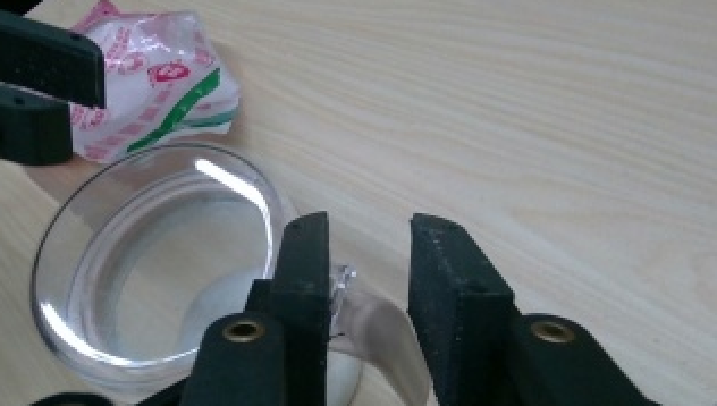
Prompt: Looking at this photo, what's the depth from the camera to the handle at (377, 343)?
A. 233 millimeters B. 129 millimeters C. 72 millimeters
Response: B. 129 millimeters

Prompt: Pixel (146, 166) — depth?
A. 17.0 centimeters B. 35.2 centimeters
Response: A. 17.0 centimeters

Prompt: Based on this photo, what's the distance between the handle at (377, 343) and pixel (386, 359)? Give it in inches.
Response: 0.2 inches

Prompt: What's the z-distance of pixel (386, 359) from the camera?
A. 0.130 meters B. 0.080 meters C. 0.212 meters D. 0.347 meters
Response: A. 0.130 meters

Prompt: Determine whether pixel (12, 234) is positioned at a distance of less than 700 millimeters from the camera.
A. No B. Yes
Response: B. Yes

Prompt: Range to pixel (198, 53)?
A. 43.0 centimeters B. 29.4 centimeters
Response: B. 29.4 centimeters

